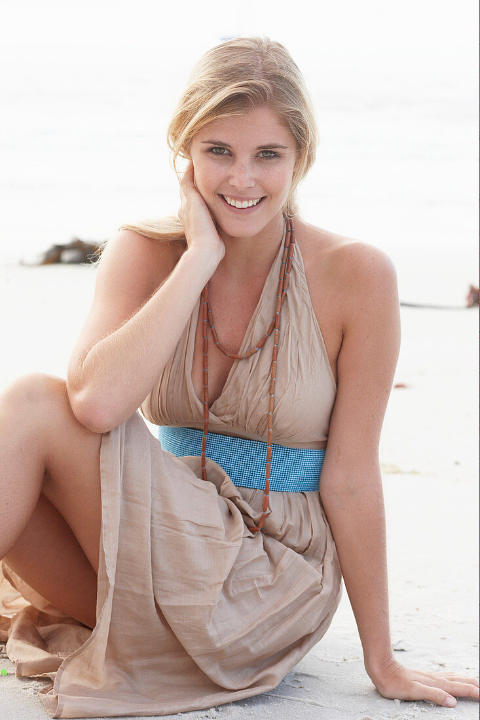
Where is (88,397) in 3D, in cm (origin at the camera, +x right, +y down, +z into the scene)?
(-34, 8, 175)

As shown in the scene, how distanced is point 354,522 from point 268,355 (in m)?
0.50

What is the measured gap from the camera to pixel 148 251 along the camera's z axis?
7.27ft

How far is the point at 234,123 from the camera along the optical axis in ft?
6.63

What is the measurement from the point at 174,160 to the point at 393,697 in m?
1.56

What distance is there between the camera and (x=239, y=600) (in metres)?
1.92

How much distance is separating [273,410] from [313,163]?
0.72 m

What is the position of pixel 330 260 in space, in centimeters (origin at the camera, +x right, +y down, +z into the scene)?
(26, -28, 222)

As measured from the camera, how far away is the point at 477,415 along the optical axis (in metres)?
6.27

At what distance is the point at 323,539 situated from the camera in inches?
84.1

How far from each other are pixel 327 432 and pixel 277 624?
0.55 metres

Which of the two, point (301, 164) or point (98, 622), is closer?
point (98, 622)

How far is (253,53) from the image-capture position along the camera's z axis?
6.87 ft

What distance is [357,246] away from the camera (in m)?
2.17

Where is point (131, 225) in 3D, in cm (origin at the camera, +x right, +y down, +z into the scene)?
(-31, -39, 227)

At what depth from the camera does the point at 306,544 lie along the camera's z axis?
2115 millimetres

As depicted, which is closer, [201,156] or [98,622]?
[98,622]

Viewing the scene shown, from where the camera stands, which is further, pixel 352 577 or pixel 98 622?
pixel 352 577

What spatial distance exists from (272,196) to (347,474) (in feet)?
2.53

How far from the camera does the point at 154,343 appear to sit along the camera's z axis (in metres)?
1.89

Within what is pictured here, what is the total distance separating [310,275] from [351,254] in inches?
5.5
